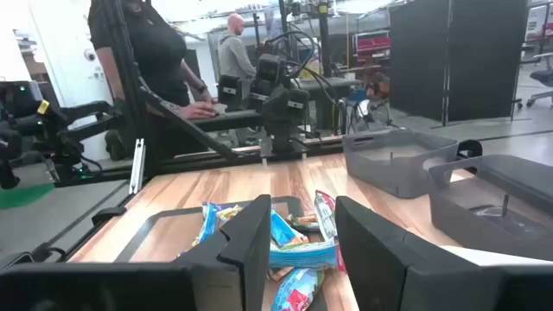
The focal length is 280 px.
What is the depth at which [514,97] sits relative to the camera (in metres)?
3.596

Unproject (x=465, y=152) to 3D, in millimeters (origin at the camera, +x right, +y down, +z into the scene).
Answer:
(414, -12, 615)

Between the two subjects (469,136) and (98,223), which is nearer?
(98,223)

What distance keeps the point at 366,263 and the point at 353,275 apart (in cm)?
1.2

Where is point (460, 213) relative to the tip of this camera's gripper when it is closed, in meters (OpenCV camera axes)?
(0.217, 0.051, 0.236)

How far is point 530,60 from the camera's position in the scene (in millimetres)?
3932

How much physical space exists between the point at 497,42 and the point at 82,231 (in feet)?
14.523

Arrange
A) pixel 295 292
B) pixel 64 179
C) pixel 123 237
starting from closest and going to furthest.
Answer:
pixel 295 292, pixel 123 237, pixel 64 179

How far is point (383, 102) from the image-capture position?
14.257ft

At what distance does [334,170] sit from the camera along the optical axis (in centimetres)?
65.7

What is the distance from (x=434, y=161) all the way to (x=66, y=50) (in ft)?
13.206

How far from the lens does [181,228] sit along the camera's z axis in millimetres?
490

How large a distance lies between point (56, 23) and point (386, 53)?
4.205m

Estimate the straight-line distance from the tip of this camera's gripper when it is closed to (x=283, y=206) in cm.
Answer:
41.8

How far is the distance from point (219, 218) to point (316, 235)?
0.519ft

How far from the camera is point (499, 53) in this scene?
3414 mm

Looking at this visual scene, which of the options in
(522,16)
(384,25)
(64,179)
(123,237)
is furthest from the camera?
(384,25)

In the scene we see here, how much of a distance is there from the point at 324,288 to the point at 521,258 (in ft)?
0.613

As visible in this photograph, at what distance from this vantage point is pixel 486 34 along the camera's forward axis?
3.338 meters

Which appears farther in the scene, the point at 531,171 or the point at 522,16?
the point at 522,16

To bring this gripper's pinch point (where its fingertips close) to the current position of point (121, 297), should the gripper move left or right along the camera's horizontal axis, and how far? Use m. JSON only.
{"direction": "left", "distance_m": 0.031}

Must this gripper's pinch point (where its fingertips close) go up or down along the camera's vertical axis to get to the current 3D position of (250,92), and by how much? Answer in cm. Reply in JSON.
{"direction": "up", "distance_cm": 15.7}

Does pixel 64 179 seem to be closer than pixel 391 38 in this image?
Yes

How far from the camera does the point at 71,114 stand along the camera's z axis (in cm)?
74.8

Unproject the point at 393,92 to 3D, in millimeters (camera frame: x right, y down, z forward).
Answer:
(1809, -1025, 4364)

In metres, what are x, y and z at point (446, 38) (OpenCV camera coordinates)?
(2.063, -1.459, 3.403)

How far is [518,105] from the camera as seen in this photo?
13.771ft
